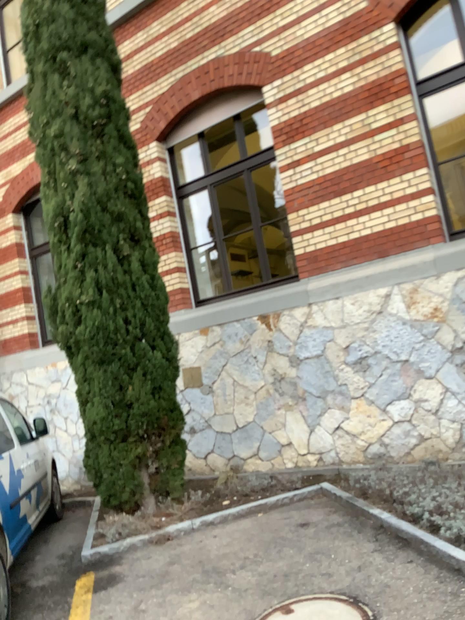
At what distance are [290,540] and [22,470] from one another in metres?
2.46

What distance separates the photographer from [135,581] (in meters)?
3.80

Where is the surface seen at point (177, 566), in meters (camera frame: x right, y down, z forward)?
(-0.42, 2.01, 3.89)

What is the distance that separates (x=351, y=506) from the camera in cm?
436

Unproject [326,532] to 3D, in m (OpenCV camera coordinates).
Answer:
(0.74, 1.78, 3.94)

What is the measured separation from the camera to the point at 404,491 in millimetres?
3762

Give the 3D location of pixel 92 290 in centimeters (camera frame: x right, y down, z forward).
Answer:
(-136, -12, 498)

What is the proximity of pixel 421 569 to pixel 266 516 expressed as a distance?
1.82m

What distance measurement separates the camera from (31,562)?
4.44 metres

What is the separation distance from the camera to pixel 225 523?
465cm

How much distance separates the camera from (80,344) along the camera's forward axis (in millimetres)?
4941

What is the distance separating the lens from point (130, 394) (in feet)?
16.1

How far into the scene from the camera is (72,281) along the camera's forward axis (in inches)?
196

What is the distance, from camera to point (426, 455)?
445 cm
